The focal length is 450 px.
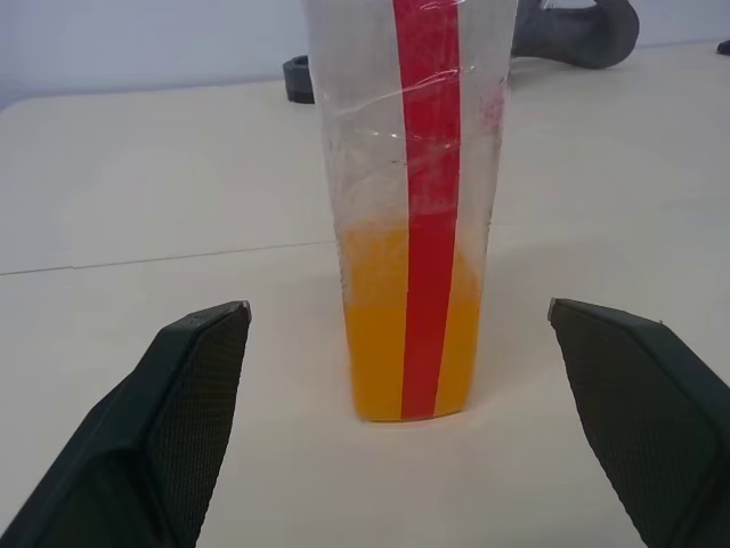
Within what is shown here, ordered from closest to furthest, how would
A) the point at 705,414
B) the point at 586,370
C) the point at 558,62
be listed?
1. the point at 705,414
2. the point at 586,370
3. the point at 558,62

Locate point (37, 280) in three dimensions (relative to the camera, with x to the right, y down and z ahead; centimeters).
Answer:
(-18.9, 0.2, 25.5)

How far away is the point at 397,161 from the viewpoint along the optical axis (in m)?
0.116

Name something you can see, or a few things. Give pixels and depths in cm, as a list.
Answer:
- drink (399,325): 14.2 cm

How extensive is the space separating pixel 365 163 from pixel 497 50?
41 mm

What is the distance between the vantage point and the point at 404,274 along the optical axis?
13.2 cm

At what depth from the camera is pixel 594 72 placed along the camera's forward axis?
0.490 meters

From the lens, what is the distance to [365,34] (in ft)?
0.332

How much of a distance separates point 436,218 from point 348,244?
26mm

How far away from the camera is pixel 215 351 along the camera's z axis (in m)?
0.080

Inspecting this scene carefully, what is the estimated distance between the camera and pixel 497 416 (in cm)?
16.3

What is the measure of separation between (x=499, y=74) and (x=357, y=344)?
3.47 inches

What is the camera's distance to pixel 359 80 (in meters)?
0.106

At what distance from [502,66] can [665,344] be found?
0.072 m

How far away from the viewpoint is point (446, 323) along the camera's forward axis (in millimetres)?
143

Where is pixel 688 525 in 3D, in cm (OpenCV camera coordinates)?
(4.5, 3.5, 6.2)

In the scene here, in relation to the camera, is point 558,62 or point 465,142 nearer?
point 465,142

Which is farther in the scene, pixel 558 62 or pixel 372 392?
pixel 558 62
